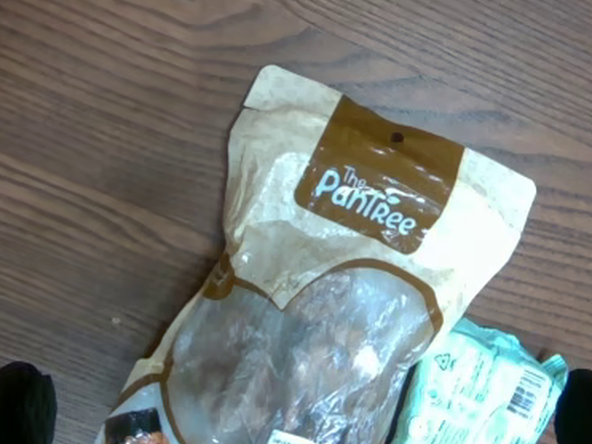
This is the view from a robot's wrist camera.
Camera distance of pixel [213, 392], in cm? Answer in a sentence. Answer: It's about 24.8 centimetres away.
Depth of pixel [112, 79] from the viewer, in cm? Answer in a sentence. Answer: Pixel [112, 79] sits about 26.5 centimetres away.
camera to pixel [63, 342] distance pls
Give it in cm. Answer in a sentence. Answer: Its depth is about 27.5 centimetres.
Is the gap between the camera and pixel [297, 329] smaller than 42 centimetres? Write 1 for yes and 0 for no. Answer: 1
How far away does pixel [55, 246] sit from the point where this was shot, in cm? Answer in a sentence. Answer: The camera is 27.0 centimetres from pixel [55, 246].
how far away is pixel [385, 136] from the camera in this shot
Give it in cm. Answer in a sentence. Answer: The depth is 25.5 centimetres.
